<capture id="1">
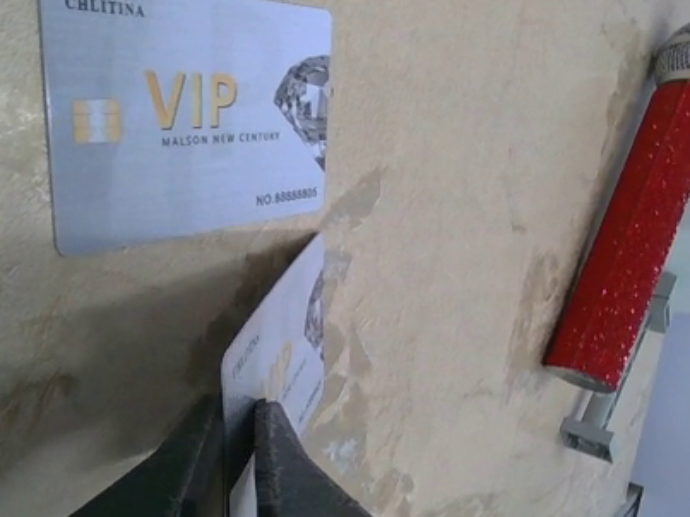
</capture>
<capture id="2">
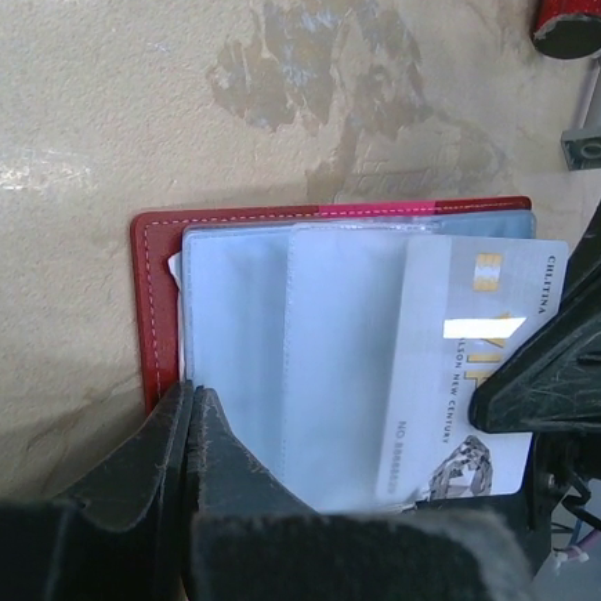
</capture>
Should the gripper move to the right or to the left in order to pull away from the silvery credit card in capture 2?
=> left
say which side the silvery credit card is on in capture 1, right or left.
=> left
